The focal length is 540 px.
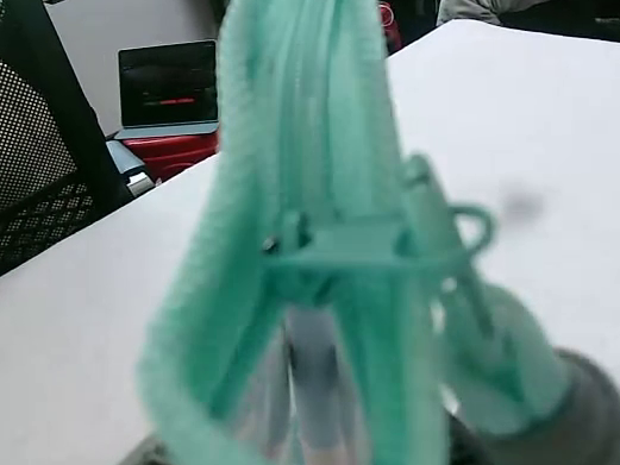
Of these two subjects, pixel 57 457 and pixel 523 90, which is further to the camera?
pixel 523 90

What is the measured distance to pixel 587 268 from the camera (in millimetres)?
297

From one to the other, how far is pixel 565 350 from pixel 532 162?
0.162m

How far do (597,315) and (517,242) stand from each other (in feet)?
0.214

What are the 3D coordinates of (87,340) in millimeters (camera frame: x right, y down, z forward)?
(-133, 65, 328)

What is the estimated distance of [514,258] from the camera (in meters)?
0.311

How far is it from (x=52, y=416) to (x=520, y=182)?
1.042ft

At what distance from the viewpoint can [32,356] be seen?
32.8 centimetres

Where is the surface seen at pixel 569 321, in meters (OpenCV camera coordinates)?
(0.134, 0.046, 0.273)

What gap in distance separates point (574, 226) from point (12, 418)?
338mm

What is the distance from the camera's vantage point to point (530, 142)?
15.55 inches

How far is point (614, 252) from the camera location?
0.988 feet

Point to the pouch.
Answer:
(311,144)

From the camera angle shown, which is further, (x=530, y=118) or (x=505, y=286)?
(x=530, y=118)

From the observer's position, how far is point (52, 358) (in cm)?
32.2

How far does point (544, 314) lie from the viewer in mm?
279

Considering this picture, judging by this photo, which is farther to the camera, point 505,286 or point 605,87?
point 605,87

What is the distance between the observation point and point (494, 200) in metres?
0.352
